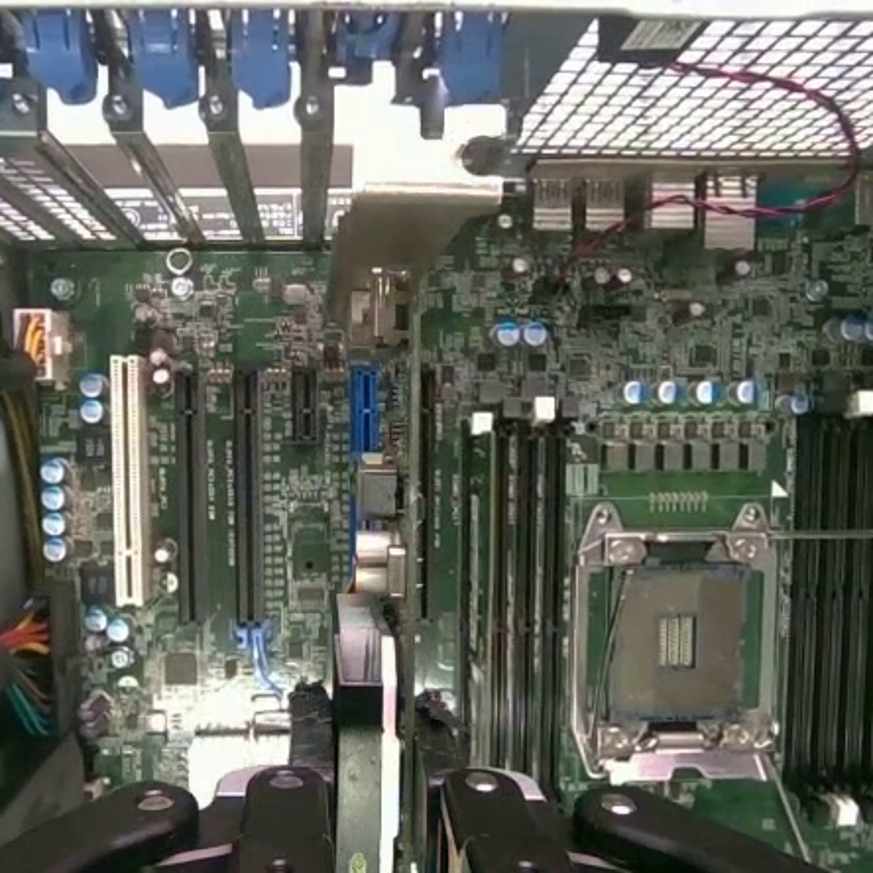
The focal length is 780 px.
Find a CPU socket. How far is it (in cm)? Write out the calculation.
Location: (673, 608)
Edges: (674, 531), (674, 775)
Span in the image = 775 - 531 = 244 px
Real span ≈ 8.9 cm
Depth = focal length · real span / span in the image = 780 · 8.9 / 244 = 28.5 cm
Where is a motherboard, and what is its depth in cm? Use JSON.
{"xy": [655, 417], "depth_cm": 27.9}
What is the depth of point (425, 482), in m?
0.277
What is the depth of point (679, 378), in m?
0.279
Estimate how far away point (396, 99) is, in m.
0.165
